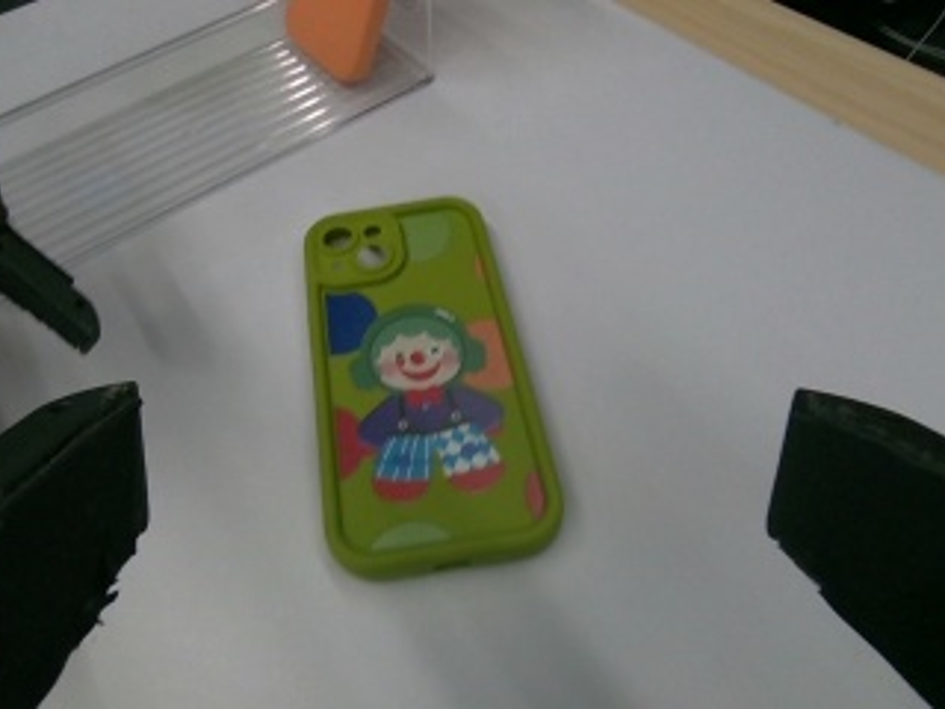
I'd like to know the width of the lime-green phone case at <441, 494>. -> 0.073 metres.
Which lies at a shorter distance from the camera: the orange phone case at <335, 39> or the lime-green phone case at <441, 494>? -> The lime-green phone case.
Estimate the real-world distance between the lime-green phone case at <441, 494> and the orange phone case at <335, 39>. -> 0.255 metres.
